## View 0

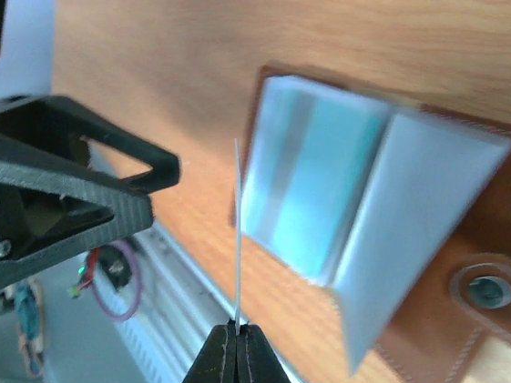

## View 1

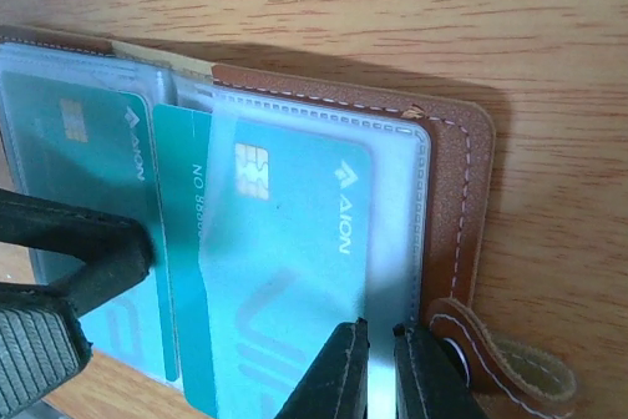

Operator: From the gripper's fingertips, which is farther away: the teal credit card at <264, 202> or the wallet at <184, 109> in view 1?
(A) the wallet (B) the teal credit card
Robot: A
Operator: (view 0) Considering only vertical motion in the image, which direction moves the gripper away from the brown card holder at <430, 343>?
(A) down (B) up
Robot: B
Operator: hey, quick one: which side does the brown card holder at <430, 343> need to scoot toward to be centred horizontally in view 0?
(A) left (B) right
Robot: A
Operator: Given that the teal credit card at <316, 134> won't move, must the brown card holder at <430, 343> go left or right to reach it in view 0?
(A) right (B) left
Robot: B
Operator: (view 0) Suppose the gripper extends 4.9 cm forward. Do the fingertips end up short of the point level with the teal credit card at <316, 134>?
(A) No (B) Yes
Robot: B
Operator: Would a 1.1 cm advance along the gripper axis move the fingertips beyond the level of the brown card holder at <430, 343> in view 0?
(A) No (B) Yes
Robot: A
